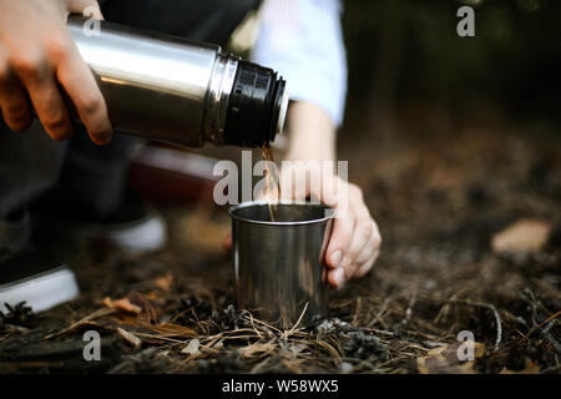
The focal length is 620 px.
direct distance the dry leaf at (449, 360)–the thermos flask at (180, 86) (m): 0.254
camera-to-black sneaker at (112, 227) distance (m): 0.688
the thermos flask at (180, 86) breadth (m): 0.071
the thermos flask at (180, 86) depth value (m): 0.426
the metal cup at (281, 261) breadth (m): 0.063
